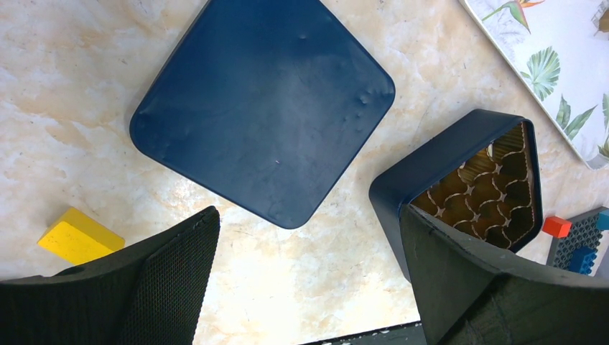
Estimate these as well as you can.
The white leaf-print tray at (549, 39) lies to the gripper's right.
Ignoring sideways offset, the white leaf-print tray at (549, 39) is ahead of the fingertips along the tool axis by 282 millimetres.
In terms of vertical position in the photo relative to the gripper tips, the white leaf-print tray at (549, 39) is further up.
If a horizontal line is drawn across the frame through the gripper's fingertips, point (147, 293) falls below it.
